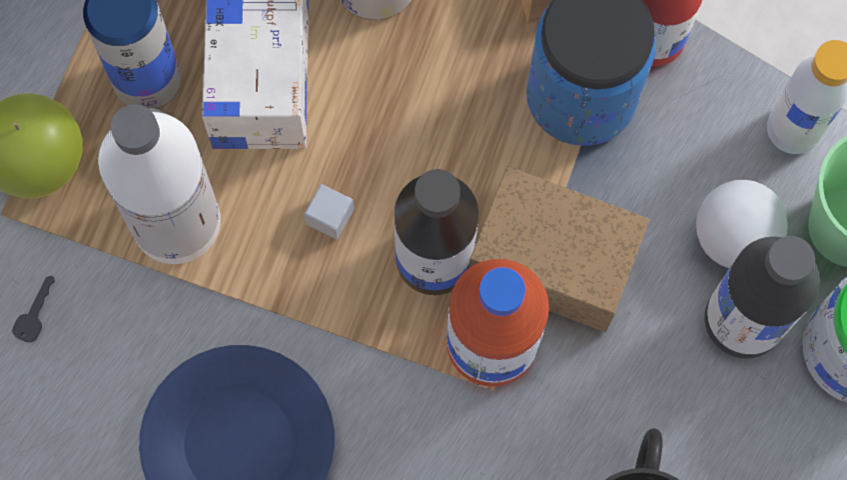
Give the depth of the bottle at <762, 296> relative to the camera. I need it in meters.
1.14
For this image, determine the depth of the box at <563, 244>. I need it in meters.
1.22
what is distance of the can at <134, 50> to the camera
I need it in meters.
1.20
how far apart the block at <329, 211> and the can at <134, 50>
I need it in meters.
0.19
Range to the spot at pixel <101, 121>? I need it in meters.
1.31
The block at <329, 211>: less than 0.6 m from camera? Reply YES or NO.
NO
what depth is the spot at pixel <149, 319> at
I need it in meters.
1.27
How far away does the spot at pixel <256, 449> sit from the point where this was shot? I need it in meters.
1.24
